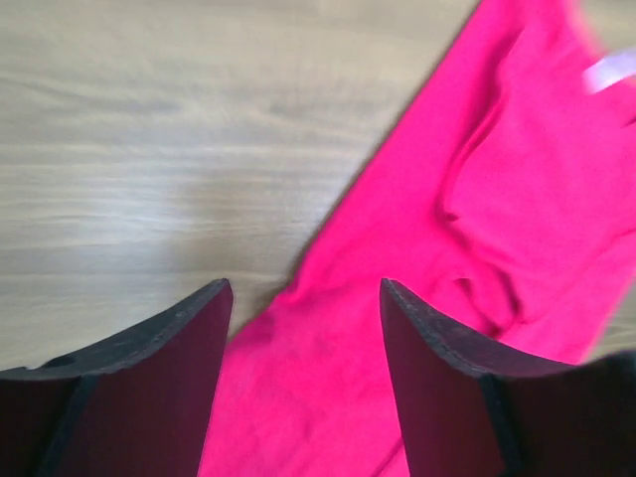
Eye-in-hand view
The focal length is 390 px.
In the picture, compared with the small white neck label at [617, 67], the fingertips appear lower.
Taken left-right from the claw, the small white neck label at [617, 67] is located 10.3 inches to the right.
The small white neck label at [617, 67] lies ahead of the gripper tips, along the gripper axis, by 9.6 inches.
